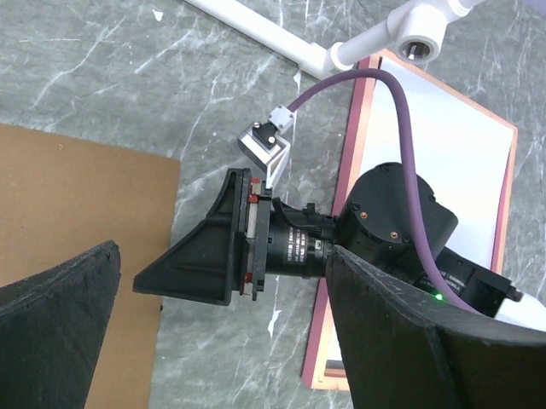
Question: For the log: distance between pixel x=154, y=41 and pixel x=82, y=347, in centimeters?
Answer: 34.8 cm

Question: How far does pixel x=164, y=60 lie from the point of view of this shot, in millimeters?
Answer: 377 mm

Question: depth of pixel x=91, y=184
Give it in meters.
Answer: 0.334 m

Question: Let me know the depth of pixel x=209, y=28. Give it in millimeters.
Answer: 404 mm

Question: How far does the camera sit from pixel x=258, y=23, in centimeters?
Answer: 41.0 cm

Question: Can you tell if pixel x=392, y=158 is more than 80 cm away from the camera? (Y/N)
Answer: N

